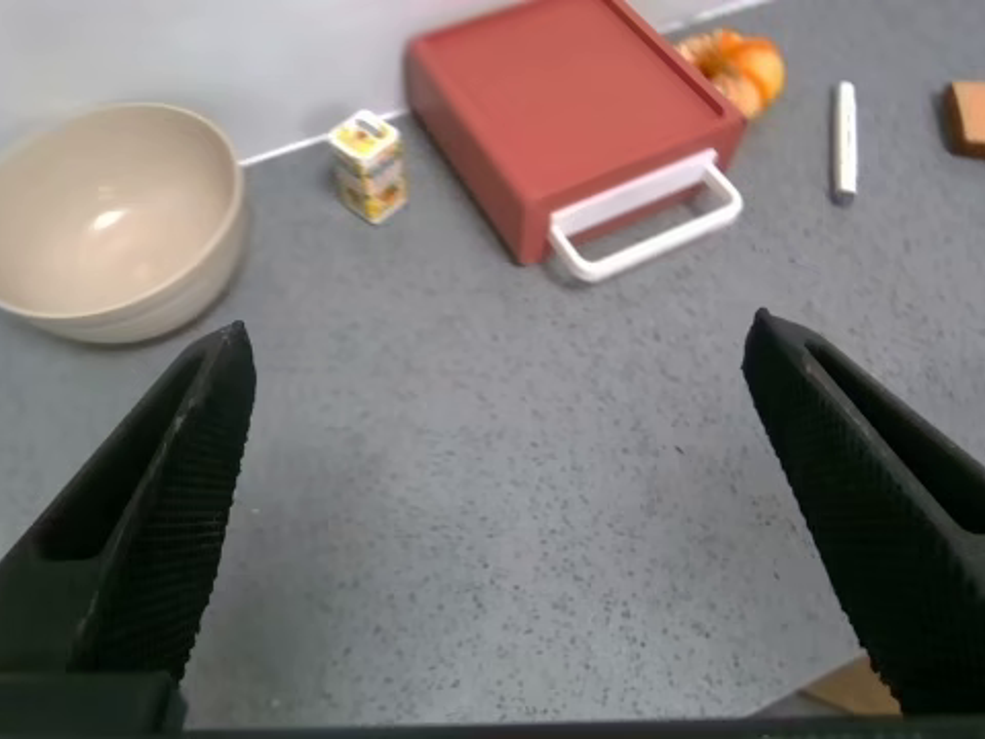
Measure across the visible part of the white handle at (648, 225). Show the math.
Physical size ~ 6.2 cm
Edge pixels: (630, 180), (660, 254)
Size in pixels = sqrt((660 - 630)**2 + (254 - 180)**2) = 80 px
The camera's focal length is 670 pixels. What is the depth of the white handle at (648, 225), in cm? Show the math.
Distance from the camera = focal length * physical size / size in pixels = 670 * 6.2 / 80 = 51.9 cm
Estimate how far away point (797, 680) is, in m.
0.390
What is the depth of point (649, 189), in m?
0.520
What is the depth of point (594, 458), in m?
0.460
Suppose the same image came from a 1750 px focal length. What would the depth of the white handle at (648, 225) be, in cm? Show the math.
Distance from the camera = focal length * physical size / size in pixels = 1750 * 6.2 / 80 = 135.6 cm
